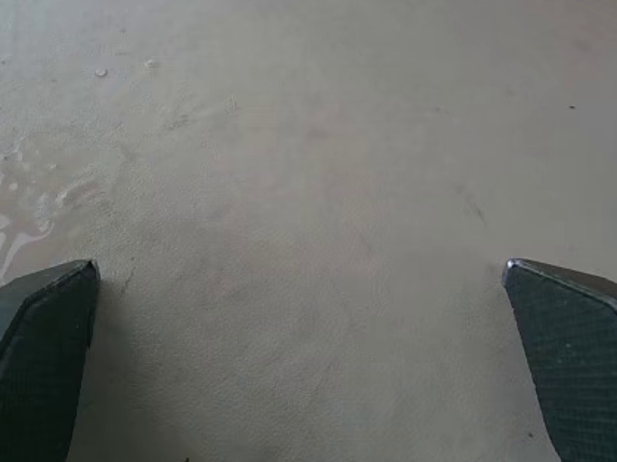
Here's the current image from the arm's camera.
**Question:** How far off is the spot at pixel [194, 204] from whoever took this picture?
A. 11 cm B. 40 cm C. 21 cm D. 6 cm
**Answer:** A

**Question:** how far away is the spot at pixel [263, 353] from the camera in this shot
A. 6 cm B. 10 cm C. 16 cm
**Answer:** B

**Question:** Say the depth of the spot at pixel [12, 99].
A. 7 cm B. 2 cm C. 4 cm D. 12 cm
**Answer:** D

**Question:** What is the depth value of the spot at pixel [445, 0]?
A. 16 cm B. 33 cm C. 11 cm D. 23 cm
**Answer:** A

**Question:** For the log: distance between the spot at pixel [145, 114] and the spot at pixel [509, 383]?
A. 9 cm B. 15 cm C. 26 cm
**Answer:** A

